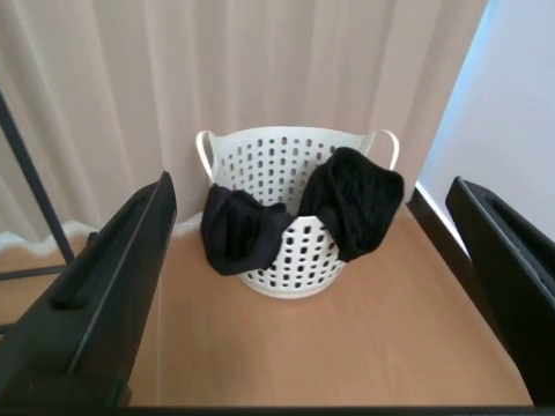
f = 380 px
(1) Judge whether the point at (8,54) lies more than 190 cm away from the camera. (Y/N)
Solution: N
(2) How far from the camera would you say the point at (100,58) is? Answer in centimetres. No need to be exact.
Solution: 85 cm
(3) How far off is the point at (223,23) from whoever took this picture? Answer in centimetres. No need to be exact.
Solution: 79 cm
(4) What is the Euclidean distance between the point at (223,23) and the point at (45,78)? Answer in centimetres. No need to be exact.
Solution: 38 cm
